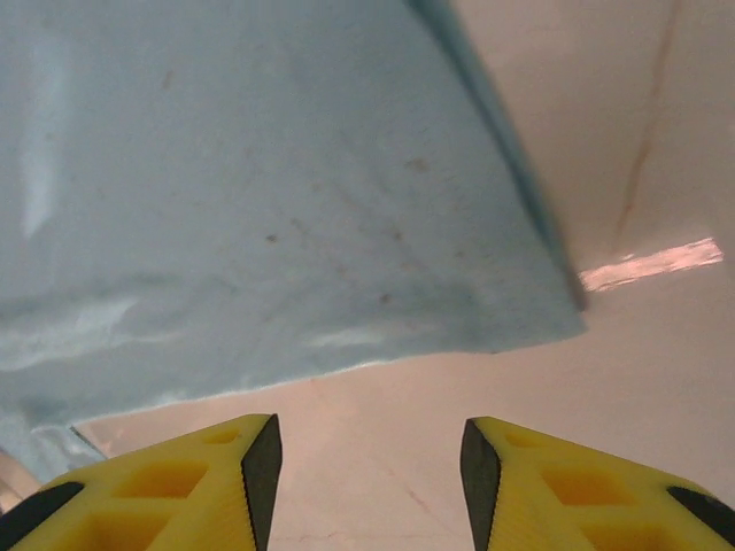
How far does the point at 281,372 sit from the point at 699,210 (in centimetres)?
15.2

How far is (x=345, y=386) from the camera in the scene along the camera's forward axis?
178 millimetres

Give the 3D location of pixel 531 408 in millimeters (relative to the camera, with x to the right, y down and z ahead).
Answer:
(53, 42, 143)

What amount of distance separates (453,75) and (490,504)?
87 mm

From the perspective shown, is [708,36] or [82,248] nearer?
[708,36]

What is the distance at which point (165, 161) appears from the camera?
15.2 centimetres

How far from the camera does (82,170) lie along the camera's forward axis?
17.4cm

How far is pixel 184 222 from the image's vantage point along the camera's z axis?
0.541ft

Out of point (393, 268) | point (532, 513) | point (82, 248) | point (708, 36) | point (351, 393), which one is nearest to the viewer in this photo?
point (532, 513)

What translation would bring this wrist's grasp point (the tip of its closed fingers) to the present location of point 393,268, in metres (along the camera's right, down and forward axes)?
(0.007, -0.036, 0.043)

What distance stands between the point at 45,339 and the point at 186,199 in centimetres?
19.3

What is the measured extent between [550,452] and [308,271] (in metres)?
0.098

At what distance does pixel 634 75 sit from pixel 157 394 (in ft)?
0.847

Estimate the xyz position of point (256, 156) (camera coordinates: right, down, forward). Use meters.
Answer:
(-0.033, -0.036, 0.135)

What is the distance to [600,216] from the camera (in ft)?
0.341

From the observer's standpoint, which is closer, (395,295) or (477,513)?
(477,513)

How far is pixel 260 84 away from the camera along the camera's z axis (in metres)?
0.122

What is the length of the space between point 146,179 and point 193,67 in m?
0.051

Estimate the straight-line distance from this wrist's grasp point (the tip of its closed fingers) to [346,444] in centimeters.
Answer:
11.4

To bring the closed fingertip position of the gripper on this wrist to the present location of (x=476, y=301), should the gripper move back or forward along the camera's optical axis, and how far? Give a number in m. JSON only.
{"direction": "forward", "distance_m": 0.036}

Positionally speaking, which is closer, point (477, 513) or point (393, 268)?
point (477, 513)

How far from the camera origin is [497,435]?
80mm

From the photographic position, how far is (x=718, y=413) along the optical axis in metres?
0.117

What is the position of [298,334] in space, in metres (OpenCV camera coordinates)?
(-0.026, 0.022, 0.172)

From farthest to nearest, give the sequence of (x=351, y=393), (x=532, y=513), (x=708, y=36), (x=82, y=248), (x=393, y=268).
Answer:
(x=82, y=248) → (x=351, y=393) → (x=393, y=268) → (x=708, y=36) → (x=532, y=513)

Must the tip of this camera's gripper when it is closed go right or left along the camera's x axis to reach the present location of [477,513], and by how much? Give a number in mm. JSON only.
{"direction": "right", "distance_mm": 20}

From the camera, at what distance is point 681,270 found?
0.103 meters
